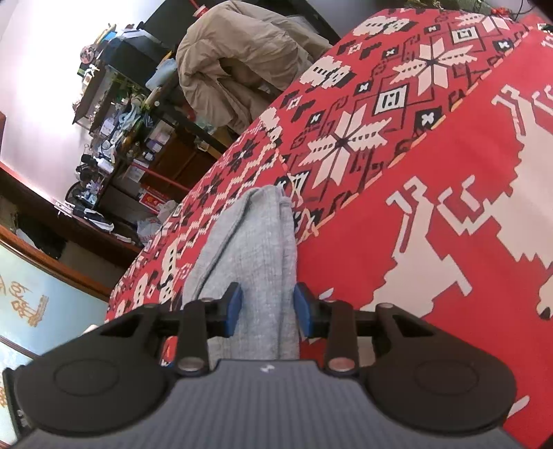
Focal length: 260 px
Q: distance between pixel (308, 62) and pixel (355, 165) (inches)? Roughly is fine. It comes to 31 inches.
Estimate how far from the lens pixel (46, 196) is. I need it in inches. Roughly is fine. Close to 60 inches.
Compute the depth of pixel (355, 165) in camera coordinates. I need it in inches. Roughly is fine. 8 inches or so.
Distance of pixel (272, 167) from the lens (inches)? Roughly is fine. Maybe 11 inches.
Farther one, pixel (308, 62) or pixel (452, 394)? That's pixel (308, 62).
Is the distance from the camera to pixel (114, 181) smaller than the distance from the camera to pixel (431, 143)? No
